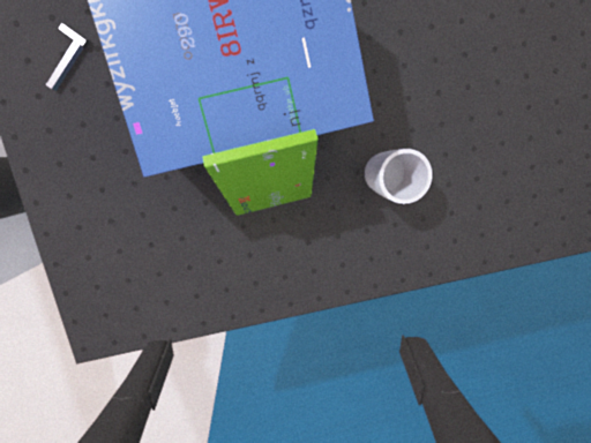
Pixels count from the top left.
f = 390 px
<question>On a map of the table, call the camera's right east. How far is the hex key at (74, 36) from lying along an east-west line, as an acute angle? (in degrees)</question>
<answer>54</answer>
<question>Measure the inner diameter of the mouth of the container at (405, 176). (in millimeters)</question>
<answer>32</answer>
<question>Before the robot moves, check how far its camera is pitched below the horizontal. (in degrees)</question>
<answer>78</answer>
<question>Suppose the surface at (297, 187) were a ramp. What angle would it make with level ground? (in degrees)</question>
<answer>66</answer>
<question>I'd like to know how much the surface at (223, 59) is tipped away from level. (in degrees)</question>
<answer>0</answer>
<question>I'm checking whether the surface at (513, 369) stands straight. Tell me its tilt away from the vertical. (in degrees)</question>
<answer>0</answer>
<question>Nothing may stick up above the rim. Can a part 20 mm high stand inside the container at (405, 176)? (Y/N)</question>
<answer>Y</answer>
